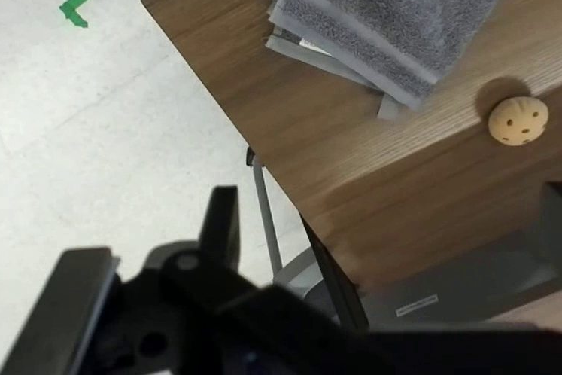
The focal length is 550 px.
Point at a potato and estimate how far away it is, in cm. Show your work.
Pixel: (519, 120)
Endpoints: (515, 96), (520, 146)
Size in pixels = √((520 - 515)² + (146 - 96)²) = 50 px
True size ≈ 5.0 cm
Distance from the camera = focal length × true size / size in pixels = 550 × 5.0 / 50 = 55.0 cm
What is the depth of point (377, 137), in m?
0.563
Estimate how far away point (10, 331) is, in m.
1.802
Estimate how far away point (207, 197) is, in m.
1.565
